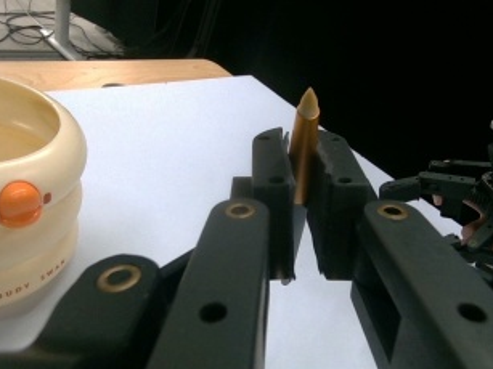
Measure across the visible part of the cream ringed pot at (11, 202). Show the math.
True size ≈ 12.3 cm
Opposite edges: (11, 81), (11, 304)
Size in pixels = 304 - 81 = 223 px
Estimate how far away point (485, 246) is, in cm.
27.2
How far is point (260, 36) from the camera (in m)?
1.462
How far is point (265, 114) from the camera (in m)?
0.537
